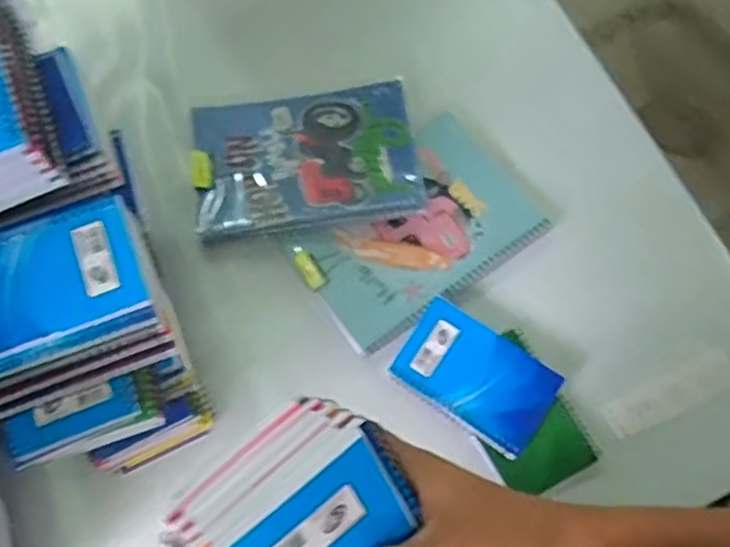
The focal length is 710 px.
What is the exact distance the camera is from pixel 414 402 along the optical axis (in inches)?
24.46

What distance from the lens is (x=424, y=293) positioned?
650 millimetres

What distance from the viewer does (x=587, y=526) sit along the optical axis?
1.097 ft

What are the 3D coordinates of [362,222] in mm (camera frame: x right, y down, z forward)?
(-3, -48, 672)

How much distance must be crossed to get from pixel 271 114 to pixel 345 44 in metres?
0.120

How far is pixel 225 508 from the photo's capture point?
1.009 feet

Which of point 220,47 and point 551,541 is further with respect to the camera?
point 220,47

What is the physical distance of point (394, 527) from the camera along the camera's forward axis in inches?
12.67

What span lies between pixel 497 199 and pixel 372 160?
0.125 metres

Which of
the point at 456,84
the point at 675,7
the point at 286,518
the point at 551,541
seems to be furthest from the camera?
the point at 675,7

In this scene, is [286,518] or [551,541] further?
[551,541]

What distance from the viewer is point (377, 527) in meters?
0.319

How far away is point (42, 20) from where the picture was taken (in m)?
0.791

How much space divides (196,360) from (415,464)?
341 mm

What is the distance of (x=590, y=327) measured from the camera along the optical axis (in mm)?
647

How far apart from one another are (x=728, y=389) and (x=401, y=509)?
42.2 centimetres

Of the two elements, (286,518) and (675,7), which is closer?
(286,518)

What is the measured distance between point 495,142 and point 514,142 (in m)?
0.018

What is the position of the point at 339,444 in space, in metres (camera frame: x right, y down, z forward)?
(-0.011, 0.075, 0.310)

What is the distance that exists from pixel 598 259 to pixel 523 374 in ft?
0.455

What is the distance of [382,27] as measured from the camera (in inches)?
29.76

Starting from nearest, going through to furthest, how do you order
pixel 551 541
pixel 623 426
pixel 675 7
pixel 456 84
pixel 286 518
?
1. pixel 286 518
2. pixel 551 541
3. pixel 623 426
4. pixel 456 84
5. pixel 675 7

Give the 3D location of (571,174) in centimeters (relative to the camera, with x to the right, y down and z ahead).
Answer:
(19.9, -9.5, 69.6)
